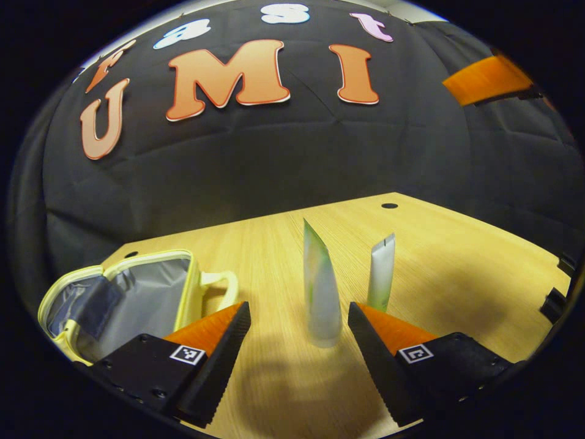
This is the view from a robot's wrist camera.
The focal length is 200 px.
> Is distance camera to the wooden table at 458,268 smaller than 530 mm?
Yes
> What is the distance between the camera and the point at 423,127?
523 mm
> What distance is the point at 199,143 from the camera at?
485 mm
